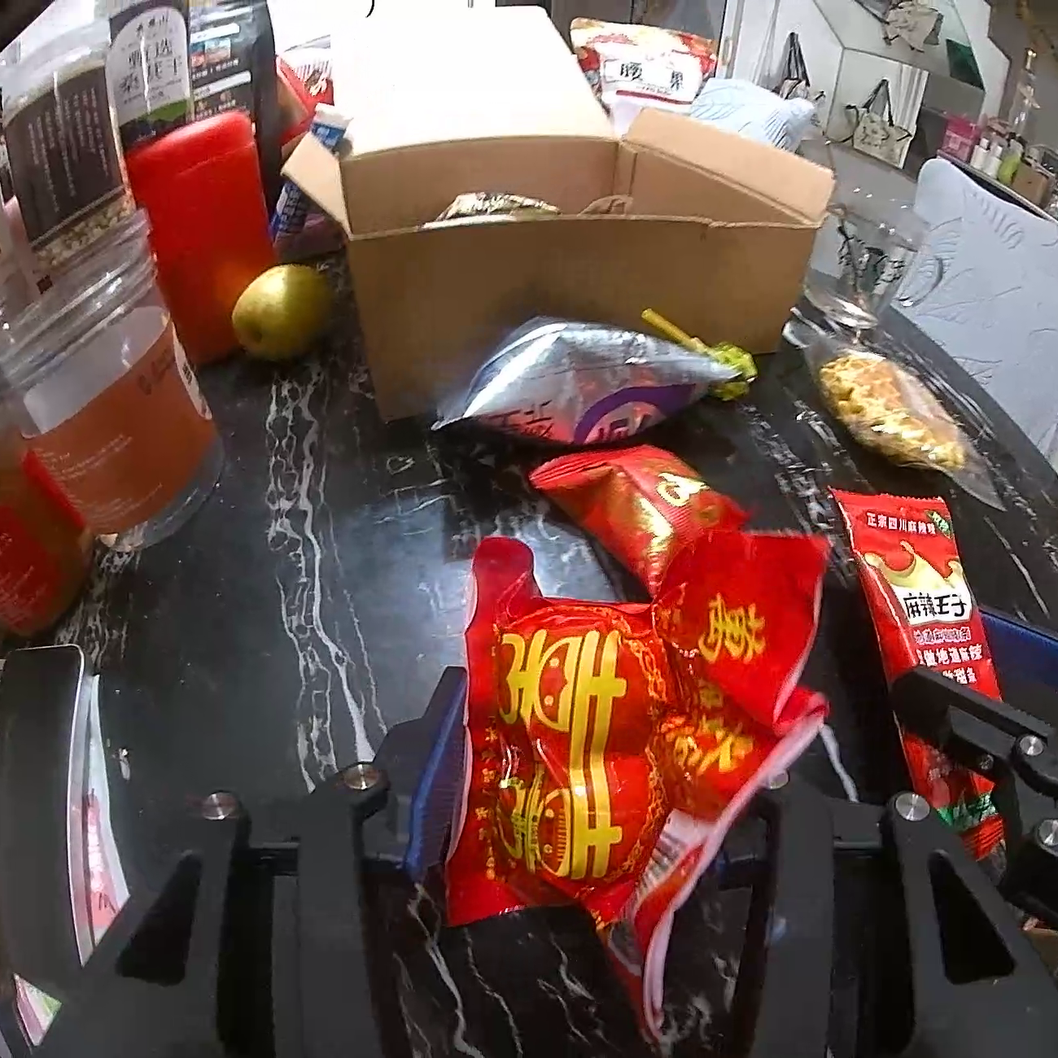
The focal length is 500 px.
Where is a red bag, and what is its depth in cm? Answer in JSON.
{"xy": [645, 504], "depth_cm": 15.3}
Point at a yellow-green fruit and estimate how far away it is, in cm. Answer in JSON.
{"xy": [284, 310], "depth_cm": 20.6}
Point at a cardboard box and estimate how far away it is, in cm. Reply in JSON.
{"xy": [709, 244], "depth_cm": 18.4}
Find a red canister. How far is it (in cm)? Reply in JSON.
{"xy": [207, 211], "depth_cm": 16.9}
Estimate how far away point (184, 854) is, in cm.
4.9
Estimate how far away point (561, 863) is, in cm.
8.7
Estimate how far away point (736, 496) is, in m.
0.20
